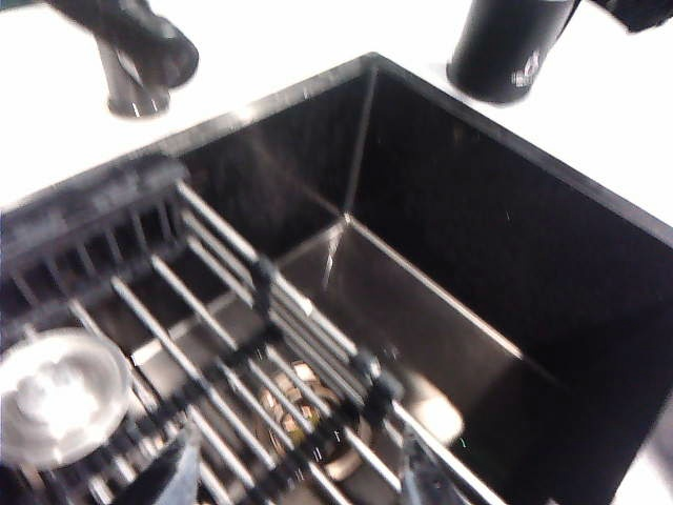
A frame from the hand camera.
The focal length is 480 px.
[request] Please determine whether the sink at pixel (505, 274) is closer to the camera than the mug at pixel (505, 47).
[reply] no
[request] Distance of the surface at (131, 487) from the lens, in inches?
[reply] 3.1 inches
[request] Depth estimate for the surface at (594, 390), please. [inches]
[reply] 18.0 inches
